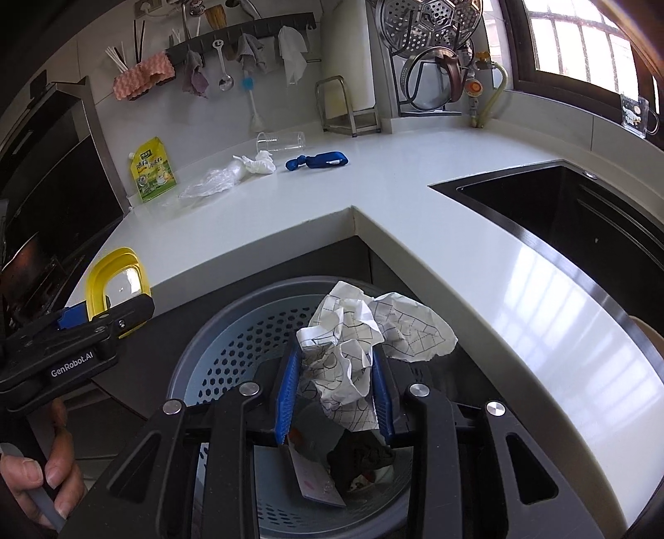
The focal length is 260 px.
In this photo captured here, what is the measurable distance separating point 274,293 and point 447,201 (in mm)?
210

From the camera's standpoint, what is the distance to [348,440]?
35.2cm

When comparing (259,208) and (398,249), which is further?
(259,208)

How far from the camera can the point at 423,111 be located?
0.499 metres

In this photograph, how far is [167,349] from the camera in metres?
0.270

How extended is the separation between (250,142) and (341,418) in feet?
2.546

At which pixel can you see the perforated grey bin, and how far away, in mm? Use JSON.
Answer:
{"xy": [216, 340], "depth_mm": 261}

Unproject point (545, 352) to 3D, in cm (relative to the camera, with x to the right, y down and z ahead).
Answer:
(11.6, 3.8, 9.9)

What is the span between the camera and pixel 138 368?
0.264 m

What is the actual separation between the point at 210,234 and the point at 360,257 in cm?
18.3

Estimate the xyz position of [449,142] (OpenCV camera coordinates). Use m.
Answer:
(0.237, -0.287, 0.426)

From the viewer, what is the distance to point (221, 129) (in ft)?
1.970

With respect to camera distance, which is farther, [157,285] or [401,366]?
[157,285]

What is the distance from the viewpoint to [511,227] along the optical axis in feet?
0.607

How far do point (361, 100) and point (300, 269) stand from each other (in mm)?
434

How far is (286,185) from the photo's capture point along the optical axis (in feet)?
1.123

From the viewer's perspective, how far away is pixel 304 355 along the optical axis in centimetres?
10.2

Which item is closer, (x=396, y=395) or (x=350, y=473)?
(x=396, y=395)
